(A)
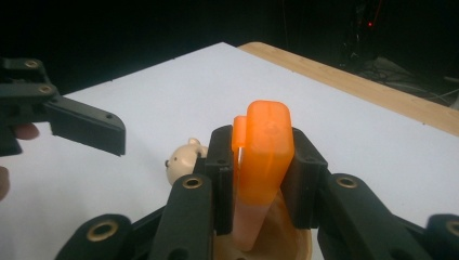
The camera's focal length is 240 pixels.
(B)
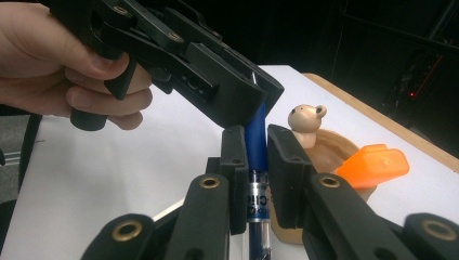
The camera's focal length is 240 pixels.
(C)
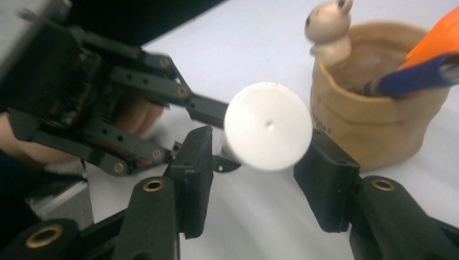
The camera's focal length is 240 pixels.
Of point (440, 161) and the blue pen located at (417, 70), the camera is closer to the blue pen located at (417, 70).
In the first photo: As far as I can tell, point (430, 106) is 34.4 centimetres from the camera.
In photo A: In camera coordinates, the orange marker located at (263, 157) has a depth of 7.9 centimetres.
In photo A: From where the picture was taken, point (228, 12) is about 124.4 centimetres away.
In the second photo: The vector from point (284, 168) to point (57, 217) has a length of 20.2 centimetres.
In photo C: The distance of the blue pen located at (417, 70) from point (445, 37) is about 1.3 centimetres.
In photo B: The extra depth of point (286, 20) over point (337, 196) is 121.0 centimetres.
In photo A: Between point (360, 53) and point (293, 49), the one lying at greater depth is point (360, 53).
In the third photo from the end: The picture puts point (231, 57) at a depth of 46.7 centimetres.
